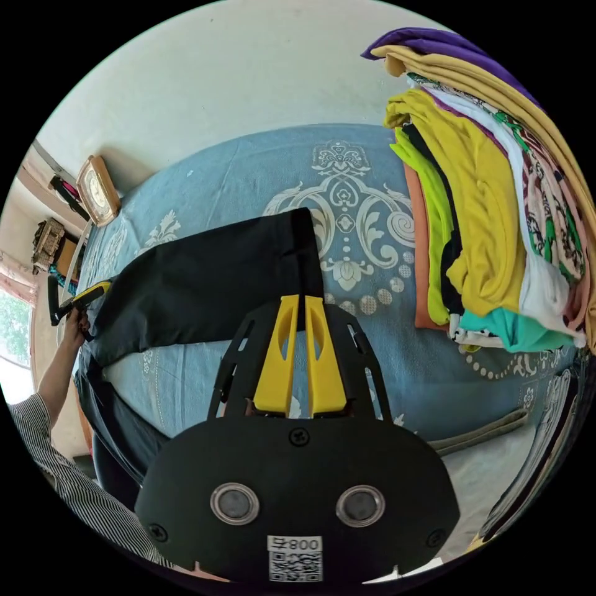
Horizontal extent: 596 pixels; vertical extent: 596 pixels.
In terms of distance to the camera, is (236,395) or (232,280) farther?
(232,280)

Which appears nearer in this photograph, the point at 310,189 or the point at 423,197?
the point at 423,197

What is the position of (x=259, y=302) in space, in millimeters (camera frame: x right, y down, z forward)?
(-40, -2, 165)

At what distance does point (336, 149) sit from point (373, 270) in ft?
0.686

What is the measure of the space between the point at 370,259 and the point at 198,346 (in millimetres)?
198

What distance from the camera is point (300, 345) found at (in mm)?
154

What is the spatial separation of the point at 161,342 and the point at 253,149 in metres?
0.344

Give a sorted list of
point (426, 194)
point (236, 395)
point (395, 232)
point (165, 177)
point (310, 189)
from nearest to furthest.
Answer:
1. point (236, 395)
2. point (426, 194)
3. point (395, 232)
4. point (310, 189)
5. point (165, 177)

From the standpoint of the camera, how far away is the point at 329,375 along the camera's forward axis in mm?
70

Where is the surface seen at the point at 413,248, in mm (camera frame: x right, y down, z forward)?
(112, -55, 149)

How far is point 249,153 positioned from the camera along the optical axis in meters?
0.235

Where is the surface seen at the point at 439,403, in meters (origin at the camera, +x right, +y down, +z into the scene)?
(0.123, 0.088, 0.112)

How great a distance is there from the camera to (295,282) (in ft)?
0.533

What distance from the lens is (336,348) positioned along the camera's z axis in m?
0.081

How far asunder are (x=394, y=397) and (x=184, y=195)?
0.422m

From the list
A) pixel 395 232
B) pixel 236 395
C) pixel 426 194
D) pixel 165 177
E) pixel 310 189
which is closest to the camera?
pixel 236 395

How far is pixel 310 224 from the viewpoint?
0.175 metres

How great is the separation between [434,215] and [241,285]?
0.622ft

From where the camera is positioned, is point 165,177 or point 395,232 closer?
point 395,232

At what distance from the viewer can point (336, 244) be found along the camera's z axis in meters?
0.165

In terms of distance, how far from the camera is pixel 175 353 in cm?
17.4

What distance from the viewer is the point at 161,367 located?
0.174 m

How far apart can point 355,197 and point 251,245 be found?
0.430ft
